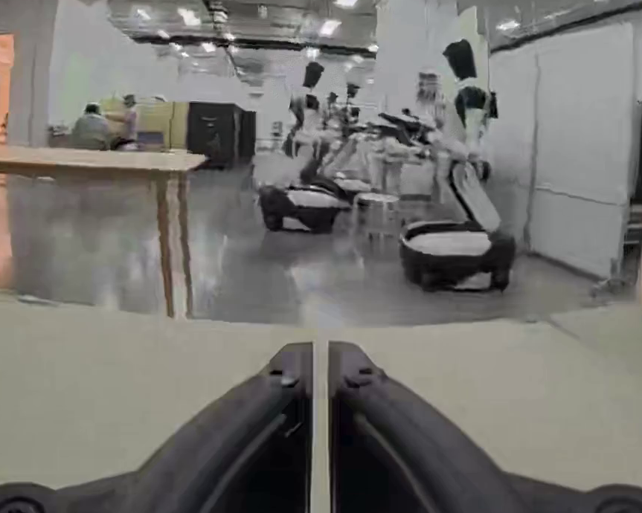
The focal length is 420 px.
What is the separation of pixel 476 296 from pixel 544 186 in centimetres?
128.9

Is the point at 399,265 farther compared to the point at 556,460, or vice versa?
the point at 399,265

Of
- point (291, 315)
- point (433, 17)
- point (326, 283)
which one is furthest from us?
point (433, 17)

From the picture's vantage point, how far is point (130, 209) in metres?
4.537

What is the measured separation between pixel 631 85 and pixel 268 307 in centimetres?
262.6

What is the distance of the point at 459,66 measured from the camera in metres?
2.342

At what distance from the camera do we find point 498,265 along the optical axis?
246.5 cm

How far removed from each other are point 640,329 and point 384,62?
5.470m

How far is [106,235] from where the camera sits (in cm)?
339.3

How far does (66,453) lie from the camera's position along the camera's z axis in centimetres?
49.3

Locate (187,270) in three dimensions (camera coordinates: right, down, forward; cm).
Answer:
(-75.2, 10.0, 234.4)

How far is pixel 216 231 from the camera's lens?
12.620 ft

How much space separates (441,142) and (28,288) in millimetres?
2519

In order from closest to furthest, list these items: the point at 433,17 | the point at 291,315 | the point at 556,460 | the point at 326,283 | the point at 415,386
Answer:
the point at 556,460 < the point at 415,386 < the point at 291,315 < the point at 326,283 < the point at 433,17

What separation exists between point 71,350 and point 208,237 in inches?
117.10

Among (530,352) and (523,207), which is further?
(523,207)

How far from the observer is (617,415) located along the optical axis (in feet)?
2.009

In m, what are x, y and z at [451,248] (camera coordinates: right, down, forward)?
(0.766, -0.029, 2.435)

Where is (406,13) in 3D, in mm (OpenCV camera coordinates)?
(1261, -3442, 5261)

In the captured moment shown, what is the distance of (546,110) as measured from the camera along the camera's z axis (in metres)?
2.923

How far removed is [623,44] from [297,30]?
23.533 feet

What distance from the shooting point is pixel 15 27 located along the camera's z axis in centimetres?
493.5

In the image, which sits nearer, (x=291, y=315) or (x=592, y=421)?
(x=592, y=421)
